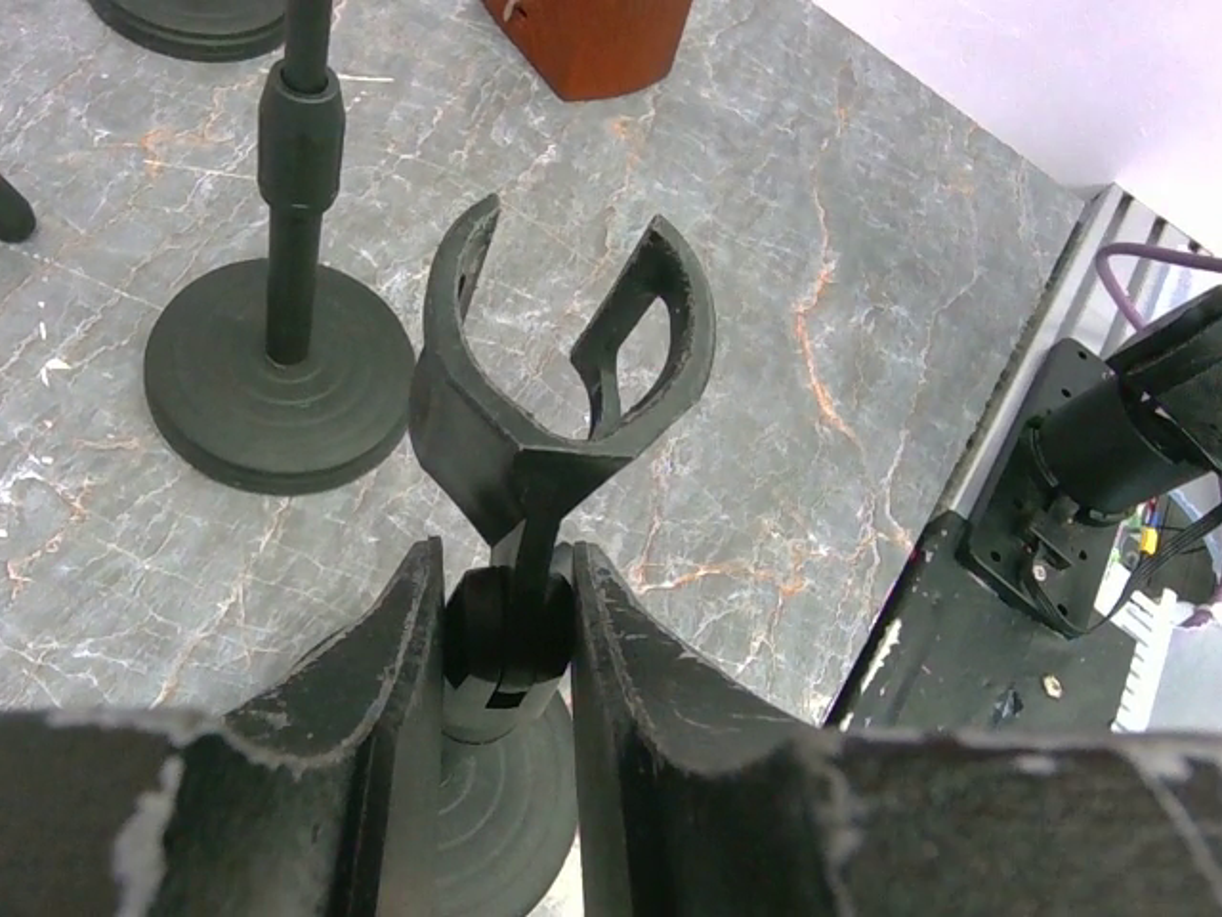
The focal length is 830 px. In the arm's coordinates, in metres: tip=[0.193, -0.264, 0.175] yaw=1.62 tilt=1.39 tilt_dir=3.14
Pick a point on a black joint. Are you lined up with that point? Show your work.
Black joint: pixel (2, 211)
Where the gripper would land if lowered vertically: (514, 563)
Error right in the image ~ -0.173 m
Error up in the image ~ 0.193 m
Image right, in the arm's axes = (cos(yaw), sin(yaw)) = (cos(1.62), sin(1.62)) = (-0.049, 0.999)
Image up, in the arm's axes = (-sin(yaw), cos(yaw)) = (-0.999, -0.049)
Move = error right * image right + error up * image up = -0.173 * (-0.049, 0.999) + 0.193 * (-0.999, -0.049) = (-0.184, -0.182) m
New position = tip + move = (0.193, -0.264) + (-0.184, -0.182) = (0.009, -0.446) m
Length of the move = sqrt((-0.184)**2 + (-0.182)**2) = 0.259 m
Lined up (within 0.02 m)? 0.259 >= 0.02, so no
